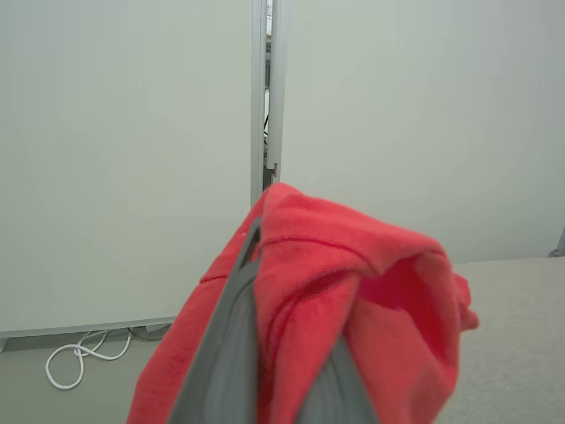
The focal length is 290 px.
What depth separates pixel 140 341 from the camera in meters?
0.81

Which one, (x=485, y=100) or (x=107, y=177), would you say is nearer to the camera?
(x=107, y=177)

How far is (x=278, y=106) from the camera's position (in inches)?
26.51

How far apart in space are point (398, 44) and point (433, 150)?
293mm

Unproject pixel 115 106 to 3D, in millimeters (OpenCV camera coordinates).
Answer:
(-358, -225, 599)

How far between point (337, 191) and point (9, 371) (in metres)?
0.96

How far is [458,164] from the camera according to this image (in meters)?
0.83

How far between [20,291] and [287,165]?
0.73 meters

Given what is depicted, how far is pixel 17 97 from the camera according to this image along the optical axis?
1.810 feet

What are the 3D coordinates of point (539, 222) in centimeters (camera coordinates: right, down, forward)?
(88.5, 3.8, 98.1)

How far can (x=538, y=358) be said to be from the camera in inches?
12.43

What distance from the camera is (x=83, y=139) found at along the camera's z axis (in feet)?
1.99

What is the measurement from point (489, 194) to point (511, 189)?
3.30 inches

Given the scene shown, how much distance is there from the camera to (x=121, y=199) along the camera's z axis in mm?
664

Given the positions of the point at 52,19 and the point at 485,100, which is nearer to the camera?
the point at 52,19

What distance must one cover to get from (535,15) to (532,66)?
0.412ft

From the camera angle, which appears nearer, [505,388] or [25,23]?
[505,388]

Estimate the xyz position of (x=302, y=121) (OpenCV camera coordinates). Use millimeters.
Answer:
(46, -219, 696)

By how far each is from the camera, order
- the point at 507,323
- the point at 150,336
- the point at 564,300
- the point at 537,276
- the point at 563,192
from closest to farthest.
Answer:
the point at 507,323 → the point at 564,300 → the point at 537,276 → the point at 150,336 → the point at 563,192

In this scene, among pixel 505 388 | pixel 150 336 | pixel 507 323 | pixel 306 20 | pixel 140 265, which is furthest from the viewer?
pixel 150 336

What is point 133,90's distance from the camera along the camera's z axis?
0.60 metres

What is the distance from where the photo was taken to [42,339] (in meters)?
0.78

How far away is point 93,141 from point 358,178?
0.64 metres
